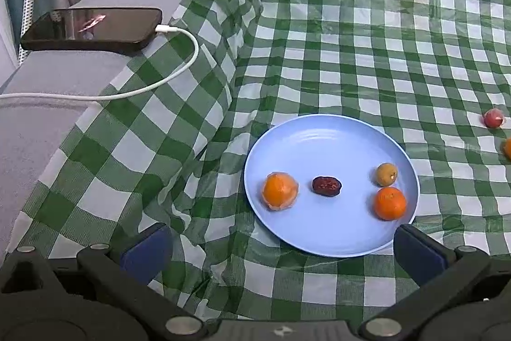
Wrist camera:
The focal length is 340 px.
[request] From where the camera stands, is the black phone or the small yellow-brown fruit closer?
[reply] black phone
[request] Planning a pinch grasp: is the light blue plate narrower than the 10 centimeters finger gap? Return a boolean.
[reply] false
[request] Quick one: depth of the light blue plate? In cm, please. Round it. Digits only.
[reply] 43
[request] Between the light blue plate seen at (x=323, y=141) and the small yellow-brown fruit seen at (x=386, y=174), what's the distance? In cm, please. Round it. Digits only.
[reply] 9
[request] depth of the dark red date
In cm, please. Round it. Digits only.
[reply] 37
